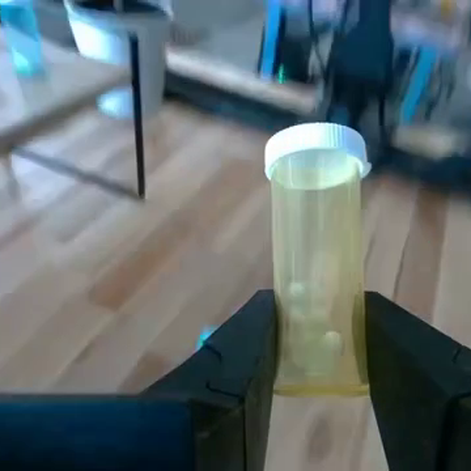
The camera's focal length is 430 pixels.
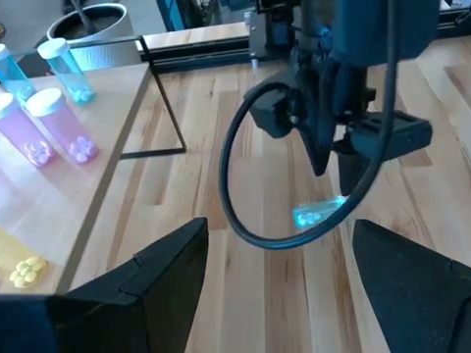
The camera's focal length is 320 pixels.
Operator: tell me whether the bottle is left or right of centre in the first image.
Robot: right
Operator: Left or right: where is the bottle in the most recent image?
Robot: left
